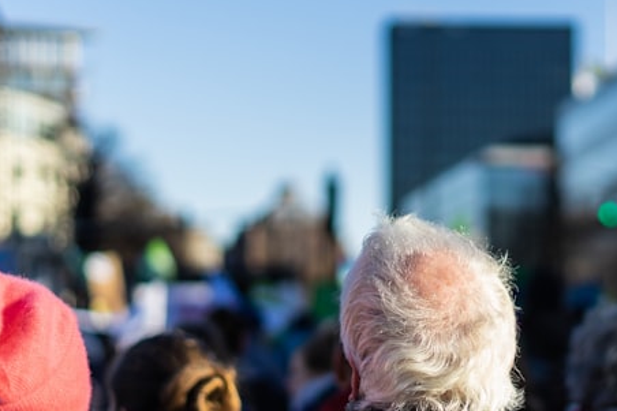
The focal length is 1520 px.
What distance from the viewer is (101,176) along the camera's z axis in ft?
255

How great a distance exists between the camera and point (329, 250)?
24.4 m

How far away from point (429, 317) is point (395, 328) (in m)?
0.06

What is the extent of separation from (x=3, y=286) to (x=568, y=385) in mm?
2437

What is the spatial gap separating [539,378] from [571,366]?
11.0 feet

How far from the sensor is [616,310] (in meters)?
5.08

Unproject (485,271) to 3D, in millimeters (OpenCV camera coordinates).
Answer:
(328, 121, 2806)

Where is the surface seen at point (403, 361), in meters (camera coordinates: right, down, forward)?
(0.17, 0.28, 2.68)

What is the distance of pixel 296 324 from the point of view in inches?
634

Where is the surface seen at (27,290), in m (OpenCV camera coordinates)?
(-0.56, 0.17, 3.11)

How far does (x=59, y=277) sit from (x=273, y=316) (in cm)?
4601

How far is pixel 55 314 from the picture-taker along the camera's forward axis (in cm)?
309

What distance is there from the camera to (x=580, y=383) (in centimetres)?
483

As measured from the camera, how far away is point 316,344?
24.3 ft

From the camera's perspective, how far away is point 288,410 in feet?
31.9

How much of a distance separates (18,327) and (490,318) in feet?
3.03

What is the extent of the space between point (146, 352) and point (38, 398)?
1.67 metres

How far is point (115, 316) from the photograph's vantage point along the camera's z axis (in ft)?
81.7
